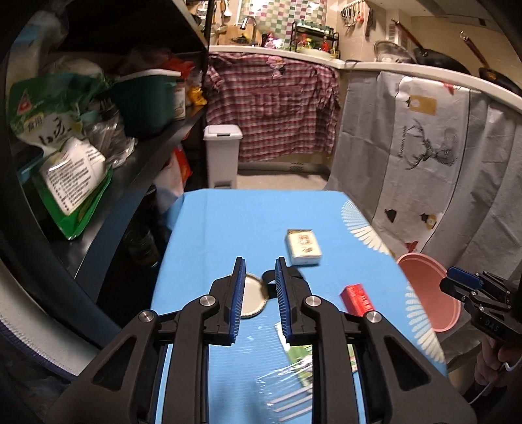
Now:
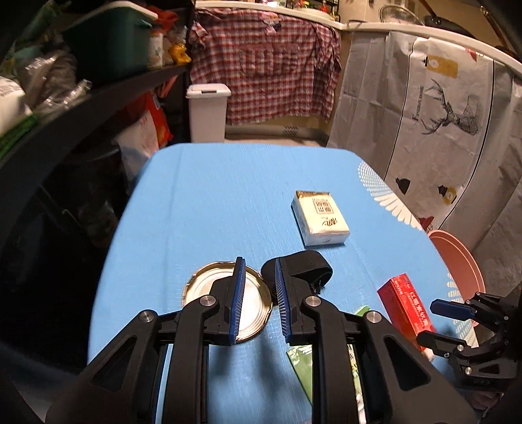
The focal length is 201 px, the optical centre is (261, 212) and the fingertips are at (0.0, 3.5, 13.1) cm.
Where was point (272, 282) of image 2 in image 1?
[272, 284]
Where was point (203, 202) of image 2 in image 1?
[224, 236]
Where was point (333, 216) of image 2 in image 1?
[310, 246]
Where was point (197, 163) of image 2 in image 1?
[217, 206]
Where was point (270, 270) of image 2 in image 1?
[270, 275]
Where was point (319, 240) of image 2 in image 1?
[300, 261]
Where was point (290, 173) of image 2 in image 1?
[287, 213]
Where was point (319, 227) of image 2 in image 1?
[300, 253]
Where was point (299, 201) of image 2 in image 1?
[289, 236]
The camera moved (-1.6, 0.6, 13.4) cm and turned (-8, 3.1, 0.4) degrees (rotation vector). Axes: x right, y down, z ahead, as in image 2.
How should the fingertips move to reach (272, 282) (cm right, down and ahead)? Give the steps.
Same point in image 1: (272, 284)
Lens distortion: small
Corrected for the turn = (272, 284) rotated by (8, -3.1, -0.4) degrees = (261, 254)
Parallax in y = 254 - 282 = -28 px
Pixels from centre = 254 - 212 = 42 px
Depth = (focal length · move down - pixels from centre · move ahead) / parallax = (201 · 0.6 - 42 · 13.4) / (-28) = (120.6 - 562.8) / (-28) = -442.2 / (-28) = 15.8 cm
Right of the camera ≈ 0.9 cm
Down from the camera ≈ 5.8 cm
Offset = (right, down, depth) - fingertips = (0.9, 5.8, 15.8) - (0.0, 3.5, 13.1) = (0.9, 2.3, 2.7) cm
If I closed now, would that point be between the fingertips? no
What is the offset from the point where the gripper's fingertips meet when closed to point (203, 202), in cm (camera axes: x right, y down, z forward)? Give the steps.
Same point in image 1: (224, 236)
Lens distortion: too large to triangulate
Estimated depth ≈ 25.7 cm
Right of the camera ≈ -7.6 cm
Down from the camera ≈ -1.3 cm
Offset = (right, down, depth) - fingertips = (-7.6, -1.3, 25.7) - (0.0, 3.5, 13.1) = (-7.6, -4.8, 12.6) cm
If I closed now, would that point be between the fingertips? no
